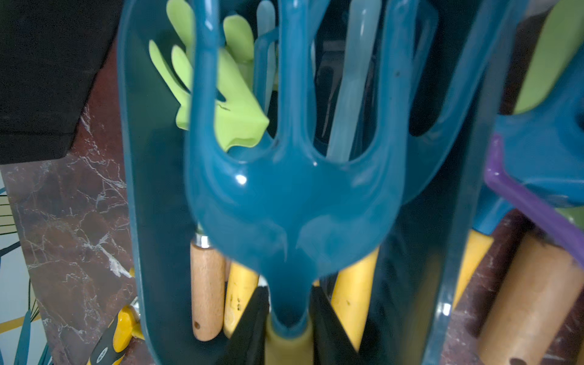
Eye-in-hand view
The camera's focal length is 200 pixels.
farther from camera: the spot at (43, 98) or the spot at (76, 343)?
The spot at (76, 343)
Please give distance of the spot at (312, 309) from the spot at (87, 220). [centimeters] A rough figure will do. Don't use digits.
Thirty-one centimetres
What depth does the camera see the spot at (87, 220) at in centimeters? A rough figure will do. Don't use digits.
Twenty-six centimetres
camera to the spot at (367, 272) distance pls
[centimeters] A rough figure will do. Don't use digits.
Twelve centimetres
